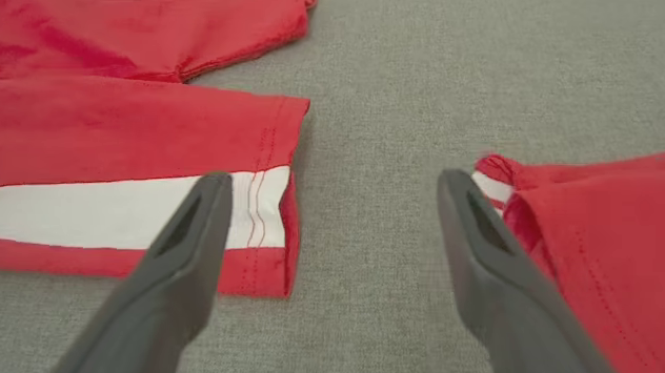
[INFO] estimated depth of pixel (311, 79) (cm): 31.3
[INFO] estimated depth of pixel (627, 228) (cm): 18.7
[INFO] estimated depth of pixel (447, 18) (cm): 35.1
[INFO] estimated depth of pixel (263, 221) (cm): 22.9
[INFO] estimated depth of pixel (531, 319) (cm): 7.3
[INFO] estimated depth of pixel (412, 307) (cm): 21.9
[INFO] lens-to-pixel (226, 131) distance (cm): 25.5
